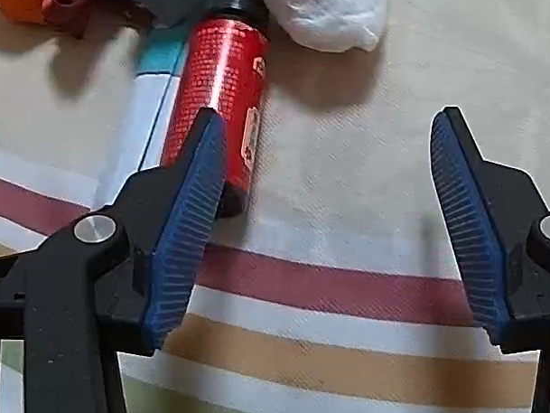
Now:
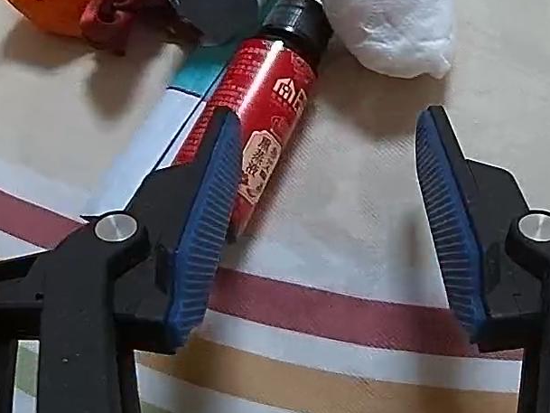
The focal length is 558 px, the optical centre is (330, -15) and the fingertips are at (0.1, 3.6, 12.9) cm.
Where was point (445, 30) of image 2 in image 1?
[370, 3]
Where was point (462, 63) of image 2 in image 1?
[399, 38]
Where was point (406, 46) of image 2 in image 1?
[331, 20]
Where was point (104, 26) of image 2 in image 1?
[62, 9]
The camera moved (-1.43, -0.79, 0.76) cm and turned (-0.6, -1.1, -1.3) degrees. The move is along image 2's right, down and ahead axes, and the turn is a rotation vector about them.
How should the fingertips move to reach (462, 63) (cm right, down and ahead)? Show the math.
Match in image 1: (399, 38)
Lens distortion: too large to triangulate
Depth ≈ 16.4 cm
Right of the camera = (x − centre x) × depth ÷ focal length = (462 − 330) × 16.4 ÷ 558 = 3.9 cm
Down from the camera = (y − centre y) × depth ÷ focal length = (63 − (-15)) × 16.4 ÷ 558 = 2.3 cm
From the fingertips = (right, down, depth) − fingertips = (3.9, 2.3, 16.4) − (0.1, 3.6, 12.9) = (3.8, -1.3, 3.5) cm
Would closing now pinch that exact spot? no
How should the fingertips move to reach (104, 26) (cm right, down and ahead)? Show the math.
Match in image 1: (62, 9)
Lens distortion: too large to triangulate
Depth ≈ 15.4 cm
Right of the camera ≈ -6.6 cm
Down from the camera ≈ 1.2 cm
From the fingertips = (right, down, depth) − fingertips = (-6.6, 1.2, 15.4) − (0.1, 3.6, 12.9) = (-6.7, -2.4, 2.5) cm
Would closing now pinch that exact spot? no
